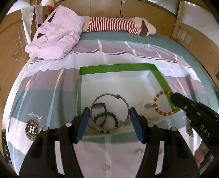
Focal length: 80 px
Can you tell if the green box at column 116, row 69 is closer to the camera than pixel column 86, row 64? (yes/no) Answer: yes
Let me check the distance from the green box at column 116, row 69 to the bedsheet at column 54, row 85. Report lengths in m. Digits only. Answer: 0.253
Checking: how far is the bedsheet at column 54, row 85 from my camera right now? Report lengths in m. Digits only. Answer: 0.292
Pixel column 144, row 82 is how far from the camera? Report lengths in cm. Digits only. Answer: 32.5
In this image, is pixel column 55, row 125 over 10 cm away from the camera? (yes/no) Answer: yes
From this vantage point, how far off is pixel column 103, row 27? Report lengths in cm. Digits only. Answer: 71.9
